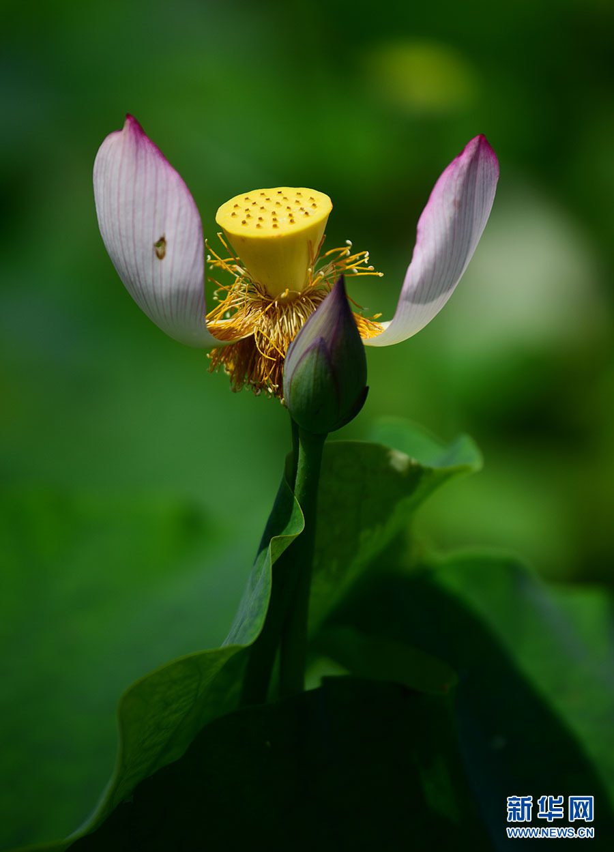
Would the yellow seed pod make it through a 2 cm-wide passage?
no
Pick the farther one: the yellow seed pod or the green leaf near (374, 502).
the green leaf
Is the pink petal near (151, 232) or is the green flower stem near (273, 612) the farther one from the camera?
the green flower stem
